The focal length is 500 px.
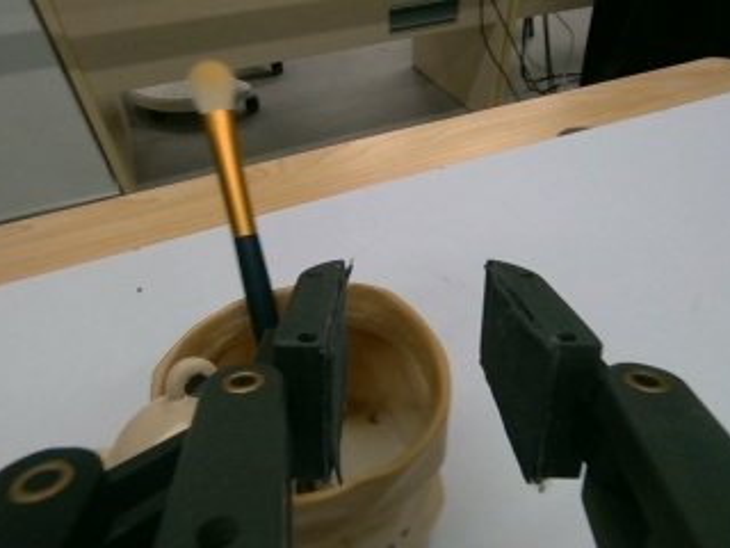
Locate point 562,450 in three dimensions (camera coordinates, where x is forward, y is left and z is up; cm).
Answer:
(7.8, -3.1, -2.8)

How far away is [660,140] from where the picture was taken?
0.353 metres

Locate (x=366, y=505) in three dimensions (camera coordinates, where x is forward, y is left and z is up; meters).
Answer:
(0.112, 0.000, -0.052)

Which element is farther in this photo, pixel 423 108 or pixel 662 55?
pixel 423 108

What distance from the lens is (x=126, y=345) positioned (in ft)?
0.774

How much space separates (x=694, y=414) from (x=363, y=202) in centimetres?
26.2

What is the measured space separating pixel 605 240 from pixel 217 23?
3.680 feet

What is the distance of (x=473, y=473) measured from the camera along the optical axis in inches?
7.27

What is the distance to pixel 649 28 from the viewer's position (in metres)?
1.214

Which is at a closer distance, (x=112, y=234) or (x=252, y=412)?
(x=252, y=412)

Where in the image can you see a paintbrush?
(229, 172)

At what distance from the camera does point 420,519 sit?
5.53 inches

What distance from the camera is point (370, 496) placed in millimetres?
110

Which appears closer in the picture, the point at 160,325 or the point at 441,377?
the point at 441,377

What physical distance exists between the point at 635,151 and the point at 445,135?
0.141 m

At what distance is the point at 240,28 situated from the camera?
1.156 m

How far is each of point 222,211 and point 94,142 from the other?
1041mm

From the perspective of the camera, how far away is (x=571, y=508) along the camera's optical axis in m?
0.174
